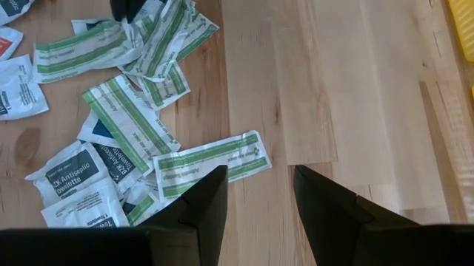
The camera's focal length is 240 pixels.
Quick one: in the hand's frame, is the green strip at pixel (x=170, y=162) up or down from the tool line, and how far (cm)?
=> 3.0 down
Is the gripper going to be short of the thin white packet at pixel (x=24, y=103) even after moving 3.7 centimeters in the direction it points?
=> yes
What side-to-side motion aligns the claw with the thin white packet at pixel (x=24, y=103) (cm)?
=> 17.8 left
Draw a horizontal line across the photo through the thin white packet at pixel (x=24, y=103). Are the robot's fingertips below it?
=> yes
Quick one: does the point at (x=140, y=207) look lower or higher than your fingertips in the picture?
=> lower
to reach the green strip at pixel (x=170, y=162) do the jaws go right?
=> no
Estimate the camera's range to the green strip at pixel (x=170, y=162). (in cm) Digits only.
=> 18.3
